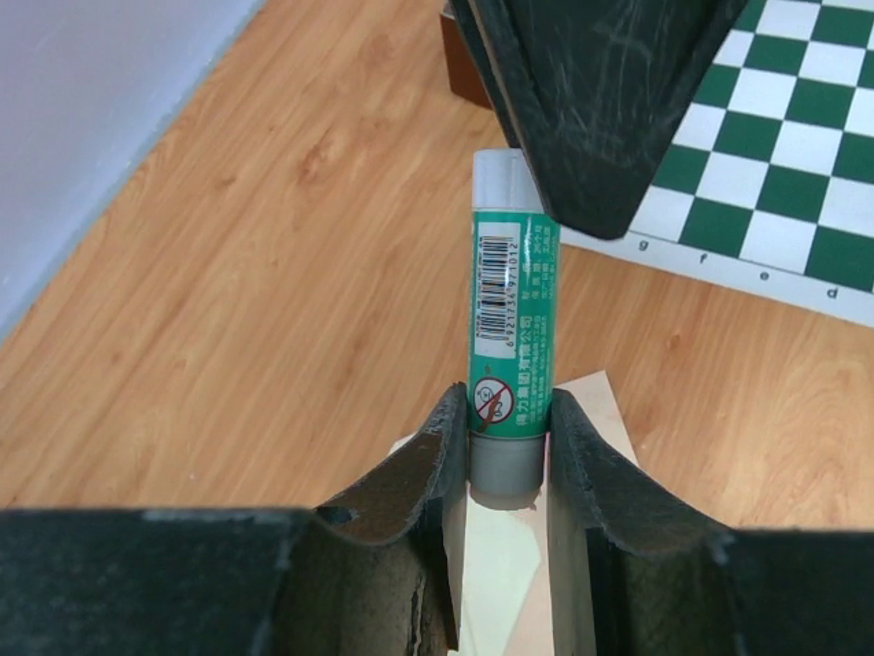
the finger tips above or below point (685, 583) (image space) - above
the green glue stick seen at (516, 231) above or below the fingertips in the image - above
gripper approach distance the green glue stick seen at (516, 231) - 11mm
